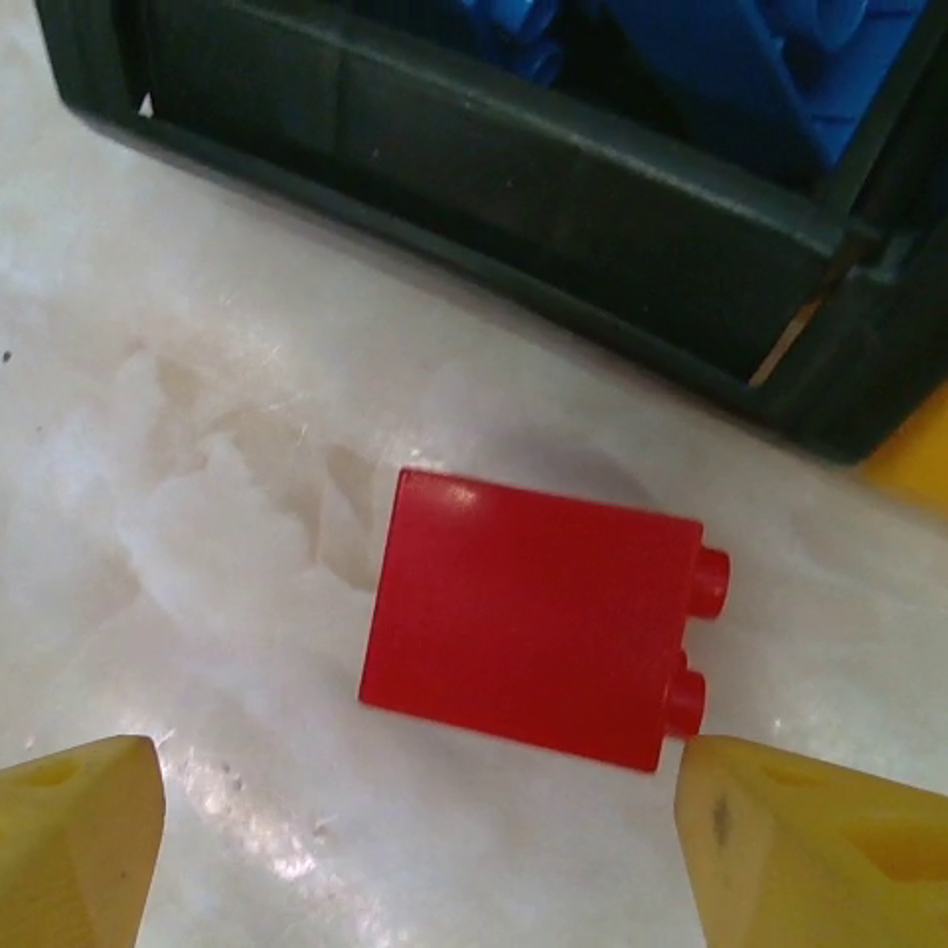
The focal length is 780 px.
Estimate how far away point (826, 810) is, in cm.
7.1
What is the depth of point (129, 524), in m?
0.142
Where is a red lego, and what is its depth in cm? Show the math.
Location: (530, 621)
Edge pixels: (380, 589), (682, 648)
Span in the image = sqrt((682 - 380)**2 + (648 - 589)**2) = 308 px
Actual span ~ 3.8 cm
Distance from the camera = focal length * actual span / span in the image = 780 * 3.8 / 308 = 9.6 cm
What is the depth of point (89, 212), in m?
0.146
